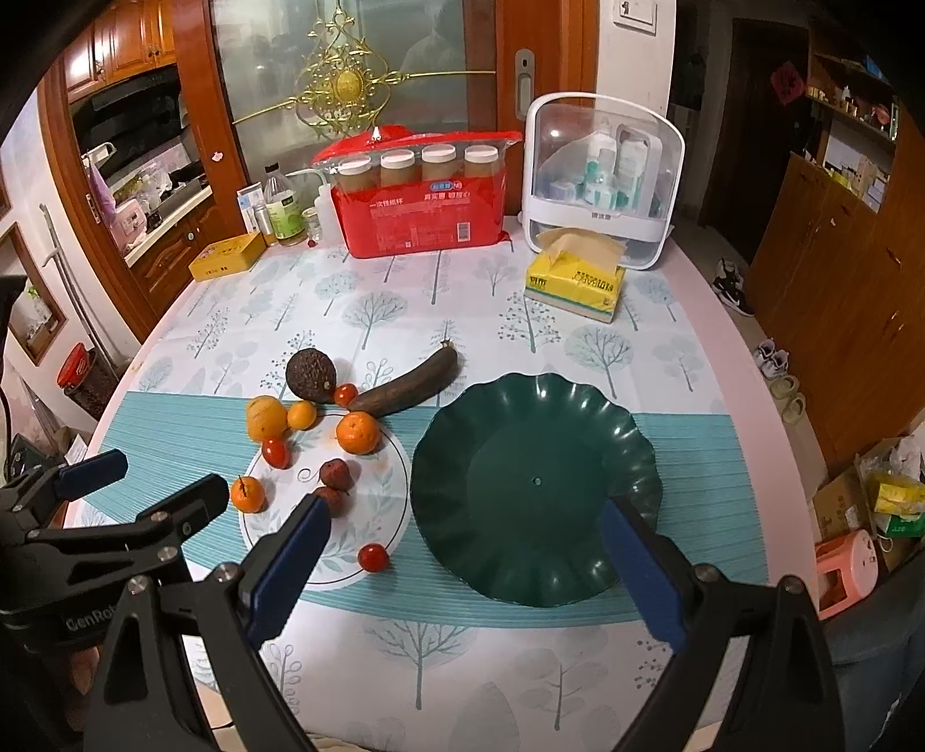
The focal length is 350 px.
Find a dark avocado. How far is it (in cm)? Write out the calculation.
Position in the image: (310, 375)
Endpoints: (304, 400), (318, 349)
Span in pixels = √((318 − 304)² + (400 − 349)²) = 53 px
Actual span ≈ 5.9 cm
Depth = focal length × actual span / span in pixels = 350 × 5.9 / 53 = 39.0 cm
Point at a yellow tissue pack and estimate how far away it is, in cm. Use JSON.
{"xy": [578, 277], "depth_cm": 44.6}
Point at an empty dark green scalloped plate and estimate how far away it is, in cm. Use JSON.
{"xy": [532, 486], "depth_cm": 32.7}
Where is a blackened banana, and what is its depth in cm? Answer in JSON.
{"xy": [404, 384], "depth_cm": 37.5}
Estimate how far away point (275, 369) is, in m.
0.44
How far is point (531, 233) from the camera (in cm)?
55.0
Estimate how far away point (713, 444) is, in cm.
34.4
